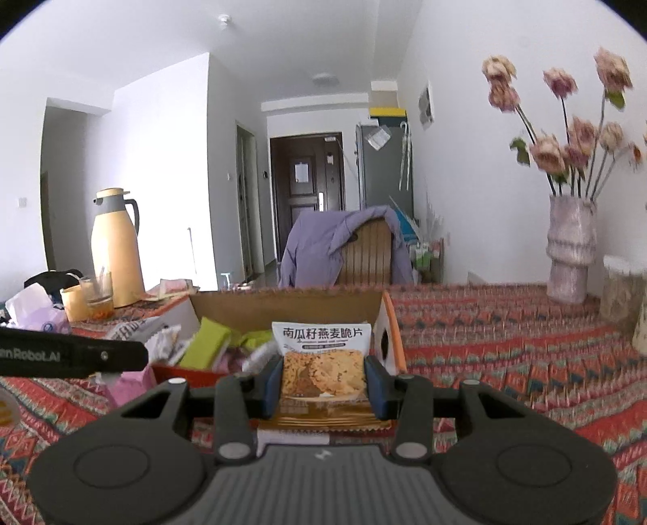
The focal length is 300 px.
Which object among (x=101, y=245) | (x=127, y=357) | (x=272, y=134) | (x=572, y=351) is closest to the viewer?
(x=127, y=357)

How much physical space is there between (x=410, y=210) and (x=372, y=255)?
1995 millimetres

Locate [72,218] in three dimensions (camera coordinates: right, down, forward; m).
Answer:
(-3.255, -0.951, 2.784)

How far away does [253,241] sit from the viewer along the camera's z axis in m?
4.077

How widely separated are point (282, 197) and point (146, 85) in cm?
283.8

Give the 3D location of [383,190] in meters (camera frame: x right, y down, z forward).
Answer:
(0.606, -1.062, 2.968)

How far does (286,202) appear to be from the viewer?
4742 mm

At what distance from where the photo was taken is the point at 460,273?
5.478 feet

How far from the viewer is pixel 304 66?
2861 mm

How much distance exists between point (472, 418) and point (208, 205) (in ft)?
9.775

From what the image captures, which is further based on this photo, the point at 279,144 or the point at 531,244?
the point at 279,144

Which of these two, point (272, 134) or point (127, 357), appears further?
point (272, 134)

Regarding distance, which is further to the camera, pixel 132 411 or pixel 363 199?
pixel 363 199

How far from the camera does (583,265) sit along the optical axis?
1.550 ft

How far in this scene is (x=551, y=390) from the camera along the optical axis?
263 millimetres

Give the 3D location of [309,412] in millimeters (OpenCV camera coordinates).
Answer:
(-7, 52, 124)

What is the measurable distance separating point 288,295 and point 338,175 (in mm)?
4523

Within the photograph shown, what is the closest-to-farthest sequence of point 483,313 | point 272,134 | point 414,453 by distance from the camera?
point 414,453
point 483,313
point 272,134

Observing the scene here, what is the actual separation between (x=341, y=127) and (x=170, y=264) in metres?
3.331

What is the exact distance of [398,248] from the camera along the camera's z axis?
4.035 feet

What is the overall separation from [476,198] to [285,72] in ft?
10.089

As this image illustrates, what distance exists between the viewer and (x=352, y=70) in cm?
298.6

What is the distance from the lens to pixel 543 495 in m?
0.033
